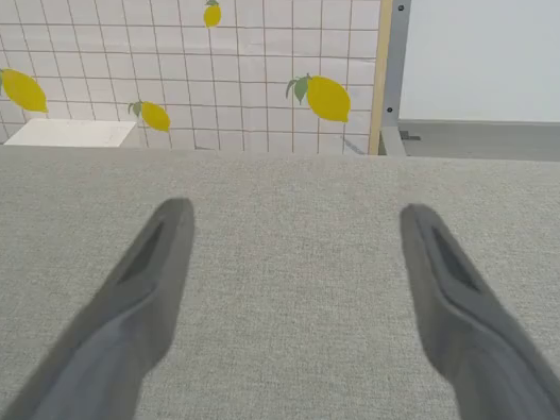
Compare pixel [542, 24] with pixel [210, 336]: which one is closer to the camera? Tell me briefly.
Pixel [210, 336], it seems.
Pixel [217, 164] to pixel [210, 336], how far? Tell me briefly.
Looks like 0.176 metres.
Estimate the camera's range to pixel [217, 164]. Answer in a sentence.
I'd estimate 0.423 metres.
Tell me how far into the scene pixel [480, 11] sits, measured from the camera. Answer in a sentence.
Its depth is about 0.917 metres.
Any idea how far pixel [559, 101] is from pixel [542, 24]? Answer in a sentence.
That's roughly 0.164 metres.
